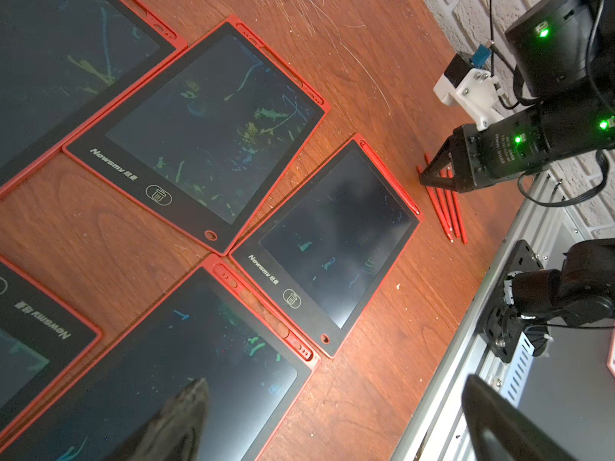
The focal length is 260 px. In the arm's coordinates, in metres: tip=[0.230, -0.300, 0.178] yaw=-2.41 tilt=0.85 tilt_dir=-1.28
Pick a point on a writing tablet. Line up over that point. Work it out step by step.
Writing tablet: at (196, 146)
Where the gripper would land: (261, 343)
Offset right in the picture ≈ -0.073 m
Offset up in the picture ≈ 0.168 m
Picture right, in the arm's axes = (cos(yaw), sin(yaw)) = (cos(-2.41), sin(-2.41)) = (-0.744, -0.668)
Picture up, in the arm's axes = (-sin(yaw), cos(yaw)) = (0.668, -0.744)
Move = offset right · picture right + offset up · picture up = -0.073 · (-0.744, -0.668) + 0.168 · (0.668, -0.744) = (0.167, -0.076) m
Goal = tip + move = (0.230, -0.300) + (0.167, -0.076) = (0.397, -0.376) m
Distance to move = √(0.167² + (-0.076)²) = 0.183 m
Lined up to begin with (within 0.02 m)? 0.183 ≥ 0.02, so no
